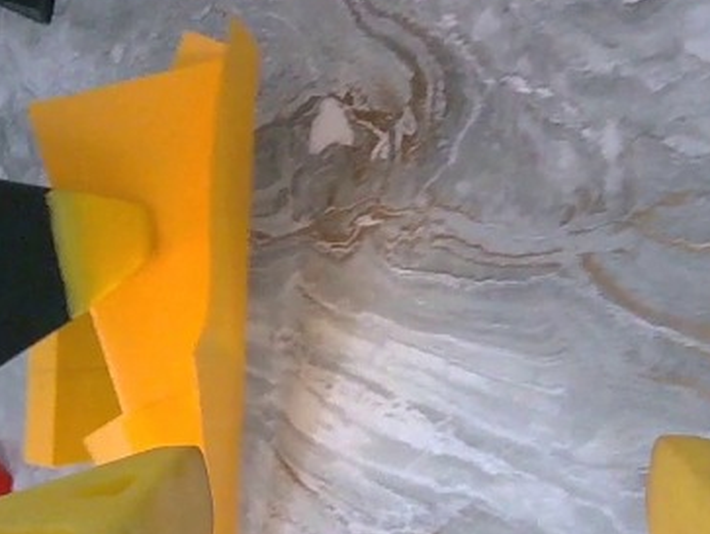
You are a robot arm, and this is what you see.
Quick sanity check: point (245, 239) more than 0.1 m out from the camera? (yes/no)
yes
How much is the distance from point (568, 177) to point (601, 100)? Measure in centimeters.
2.0 cm
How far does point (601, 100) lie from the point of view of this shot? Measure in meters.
0.172 m
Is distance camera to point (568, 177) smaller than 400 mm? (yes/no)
yes
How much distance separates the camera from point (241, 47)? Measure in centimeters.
23.5 cm
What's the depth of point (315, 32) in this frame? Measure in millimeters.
256 mm
